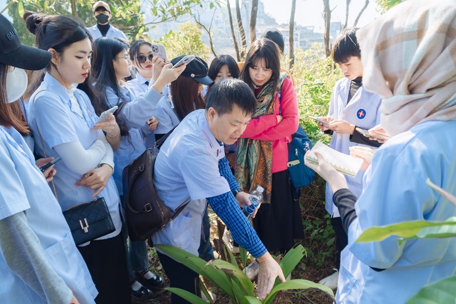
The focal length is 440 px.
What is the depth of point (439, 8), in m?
1.095
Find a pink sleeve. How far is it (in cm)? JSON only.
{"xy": [283, 125], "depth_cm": 212.7}
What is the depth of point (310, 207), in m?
2.487
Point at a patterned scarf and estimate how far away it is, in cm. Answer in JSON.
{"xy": [257, 149], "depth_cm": 217.5}
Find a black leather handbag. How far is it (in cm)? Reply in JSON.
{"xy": [85, 214], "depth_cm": 155.2}
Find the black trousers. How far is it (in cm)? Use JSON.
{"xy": [108, 270], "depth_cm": 172.1}
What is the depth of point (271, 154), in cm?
216.8
